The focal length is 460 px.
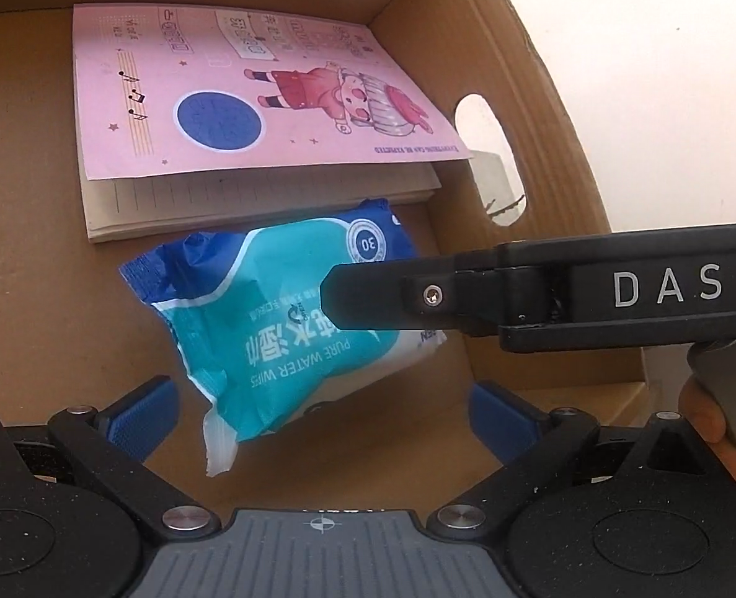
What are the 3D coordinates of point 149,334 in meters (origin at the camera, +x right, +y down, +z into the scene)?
(-0.089, 0.015, 0.176)

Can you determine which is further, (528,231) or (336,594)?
(528,231)

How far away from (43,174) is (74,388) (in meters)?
0.093

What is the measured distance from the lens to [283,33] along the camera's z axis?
225 millimetres

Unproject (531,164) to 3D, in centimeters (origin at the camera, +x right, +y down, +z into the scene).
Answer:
(8.3, -6.6, 21.8)

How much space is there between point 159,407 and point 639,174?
512 mm

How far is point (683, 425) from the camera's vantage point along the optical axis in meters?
0.084

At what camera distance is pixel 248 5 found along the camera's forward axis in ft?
0.720

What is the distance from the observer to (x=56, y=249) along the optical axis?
16.0cm

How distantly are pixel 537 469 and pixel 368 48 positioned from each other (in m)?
0.257

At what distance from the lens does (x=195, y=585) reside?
0.155 ft

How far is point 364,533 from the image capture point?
2.43 inches

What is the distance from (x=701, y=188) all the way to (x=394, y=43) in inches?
14.00

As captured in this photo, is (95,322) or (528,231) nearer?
(95,322)

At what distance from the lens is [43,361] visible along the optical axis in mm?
150

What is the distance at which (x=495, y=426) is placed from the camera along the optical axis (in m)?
0.123

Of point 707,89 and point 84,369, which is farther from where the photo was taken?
point 707,89
